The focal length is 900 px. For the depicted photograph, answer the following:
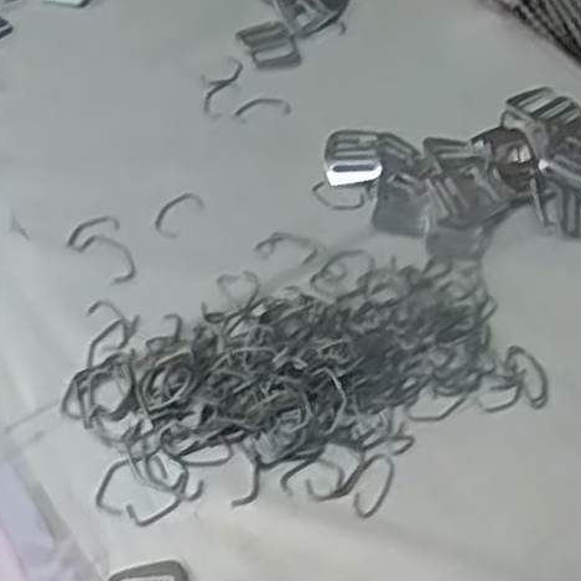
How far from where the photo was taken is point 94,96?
580mm

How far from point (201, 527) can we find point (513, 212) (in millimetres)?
262

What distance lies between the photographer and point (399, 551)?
17.00 inches

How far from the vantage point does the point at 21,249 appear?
0.512 meters

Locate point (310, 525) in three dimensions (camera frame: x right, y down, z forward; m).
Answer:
(0.009, 0.113, 0.435)

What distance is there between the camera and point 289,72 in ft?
1.996

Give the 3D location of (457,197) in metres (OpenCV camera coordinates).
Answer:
(0.097, -0.054, 0.533)

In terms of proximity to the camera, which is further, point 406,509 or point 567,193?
point 567,193

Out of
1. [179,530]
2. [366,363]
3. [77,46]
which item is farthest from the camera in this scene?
[77,46]

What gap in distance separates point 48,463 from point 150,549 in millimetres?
67

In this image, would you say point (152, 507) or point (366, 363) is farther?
point (366, 363)

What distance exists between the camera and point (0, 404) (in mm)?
454

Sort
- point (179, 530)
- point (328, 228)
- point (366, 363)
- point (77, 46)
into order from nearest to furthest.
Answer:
point (179, 530) → point (366, 363) → point (328, 228) → point (77, 46)

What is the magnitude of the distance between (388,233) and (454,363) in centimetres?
9.0

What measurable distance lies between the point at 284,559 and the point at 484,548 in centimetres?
9.8

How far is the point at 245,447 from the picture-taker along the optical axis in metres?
0.451

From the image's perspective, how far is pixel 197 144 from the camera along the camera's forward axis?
568 mm

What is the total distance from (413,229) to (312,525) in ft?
0.620

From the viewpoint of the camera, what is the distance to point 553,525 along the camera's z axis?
45.1 cm

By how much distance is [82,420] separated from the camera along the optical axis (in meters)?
0.452

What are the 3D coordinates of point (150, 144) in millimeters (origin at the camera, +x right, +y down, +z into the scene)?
(-88, -92, 562)

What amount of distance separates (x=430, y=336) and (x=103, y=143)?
0.766 ft

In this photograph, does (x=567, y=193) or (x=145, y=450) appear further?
(x=567, y=193)
